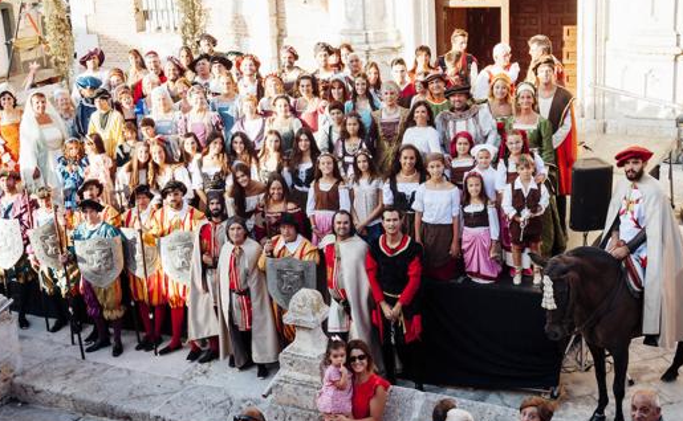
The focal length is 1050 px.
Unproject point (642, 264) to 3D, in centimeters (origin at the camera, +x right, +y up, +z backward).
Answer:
(240, -43, -843)

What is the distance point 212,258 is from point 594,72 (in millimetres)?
7499

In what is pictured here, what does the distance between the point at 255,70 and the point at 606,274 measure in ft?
21.6

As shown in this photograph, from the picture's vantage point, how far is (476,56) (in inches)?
779

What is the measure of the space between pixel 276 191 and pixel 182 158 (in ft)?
6.03

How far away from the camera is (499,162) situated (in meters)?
9.59

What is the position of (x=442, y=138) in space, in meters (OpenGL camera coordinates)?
(1.03, 0.74, -10.83)

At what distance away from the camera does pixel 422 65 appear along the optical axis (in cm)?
1305

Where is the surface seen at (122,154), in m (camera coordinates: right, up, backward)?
(-2.62, 0.68, -12.60)

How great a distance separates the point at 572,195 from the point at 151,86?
6264 mm

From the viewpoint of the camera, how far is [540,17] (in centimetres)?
1845

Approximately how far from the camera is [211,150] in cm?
1112

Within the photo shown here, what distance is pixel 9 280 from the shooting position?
11.8 metres

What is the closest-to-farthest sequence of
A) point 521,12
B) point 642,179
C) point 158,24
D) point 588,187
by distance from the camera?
point 642,179, point 588,187, point 521,12, point 158,24

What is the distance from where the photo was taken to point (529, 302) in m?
8.99

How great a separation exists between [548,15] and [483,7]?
113 centimetres

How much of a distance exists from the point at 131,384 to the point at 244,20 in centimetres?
1094

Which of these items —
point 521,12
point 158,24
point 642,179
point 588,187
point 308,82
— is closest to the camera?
point 642,179

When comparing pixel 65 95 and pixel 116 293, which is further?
pixel 65 95

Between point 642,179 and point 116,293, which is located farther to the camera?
point 116,293

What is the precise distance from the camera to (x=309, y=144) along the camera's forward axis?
35.4ft

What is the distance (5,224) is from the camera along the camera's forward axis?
1122 centimetres

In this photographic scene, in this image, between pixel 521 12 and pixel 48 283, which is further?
pixel 521 12
